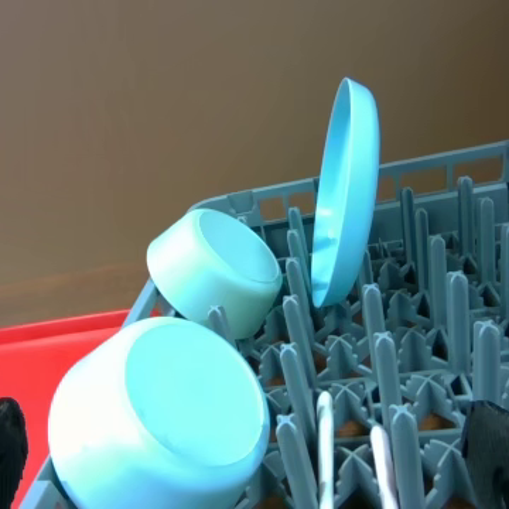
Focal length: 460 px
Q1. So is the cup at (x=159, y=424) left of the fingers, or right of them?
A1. Left.

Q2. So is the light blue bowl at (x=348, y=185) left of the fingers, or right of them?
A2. Right.

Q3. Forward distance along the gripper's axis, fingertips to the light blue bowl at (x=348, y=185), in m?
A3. 0.209 m.

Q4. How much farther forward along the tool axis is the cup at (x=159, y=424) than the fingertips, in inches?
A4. 3.2 in.

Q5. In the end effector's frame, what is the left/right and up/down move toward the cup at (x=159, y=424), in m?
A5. 0.038 m left, 0.082 m down.

